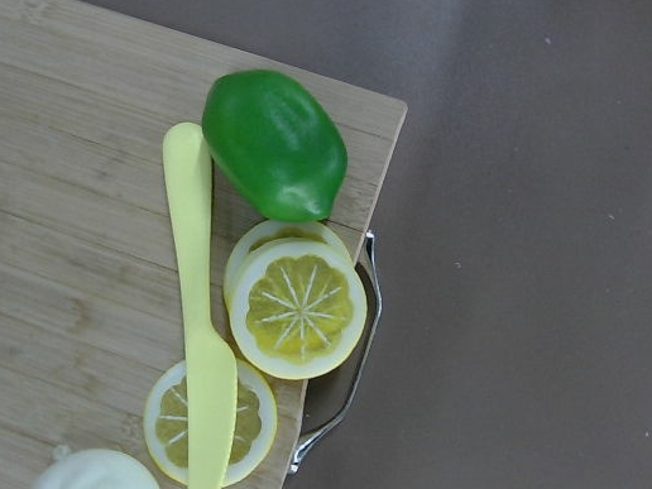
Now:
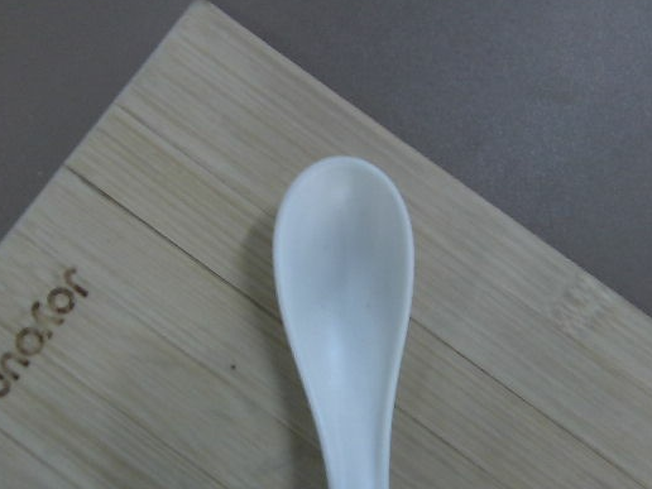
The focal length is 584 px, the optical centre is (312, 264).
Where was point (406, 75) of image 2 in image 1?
out of view
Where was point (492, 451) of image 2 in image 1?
[2, 100]
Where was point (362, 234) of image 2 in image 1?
out of view
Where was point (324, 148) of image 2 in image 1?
out of view
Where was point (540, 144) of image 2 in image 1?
out of view
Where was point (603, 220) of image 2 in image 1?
out of view
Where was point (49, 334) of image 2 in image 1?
out of view
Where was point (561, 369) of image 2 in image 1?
[32, 44]
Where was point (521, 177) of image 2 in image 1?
out of view
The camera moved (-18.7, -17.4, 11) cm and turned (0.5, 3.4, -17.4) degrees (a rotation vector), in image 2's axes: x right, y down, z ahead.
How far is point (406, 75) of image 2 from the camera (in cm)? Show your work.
In image 1: out of view, so can't triangulate
Depth ~ 18.1 cm
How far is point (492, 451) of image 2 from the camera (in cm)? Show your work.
In image 1: (2, 100)
Lens distortion: small
Corrected for the turn = (2, 100) rotated by (-0.5, -3.4, 17.4) degrees = (23, 8)
Shift in x = 23 - 492 = -469 px
Pixels from centre = 23 - 312 = -289 px
Depth = (focal length * move right - pixels from centre * move ahead) / shift = (584 * (-18.7) - (-289) * 11) / (-469) = (-10920.8 - (-3179)) / (-469) = -7741.8 / (-469) = 16.5 cm
